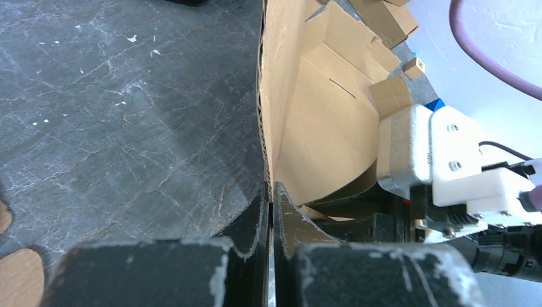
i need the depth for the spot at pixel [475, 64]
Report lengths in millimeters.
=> Somewhere near 621 millimeters.
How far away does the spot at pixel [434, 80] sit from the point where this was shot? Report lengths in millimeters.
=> It's roughly 687 millimeters from the lens.
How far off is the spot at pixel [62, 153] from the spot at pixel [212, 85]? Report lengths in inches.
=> Around 6.3 inches, point to point.
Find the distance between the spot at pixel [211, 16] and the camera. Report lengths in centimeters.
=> I'd say 35.2 centimeters.
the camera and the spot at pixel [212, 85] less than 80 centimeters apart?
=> Yes
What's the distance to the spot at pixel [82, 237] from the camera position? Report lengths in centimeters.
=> Roughly 21.1 centimeters.
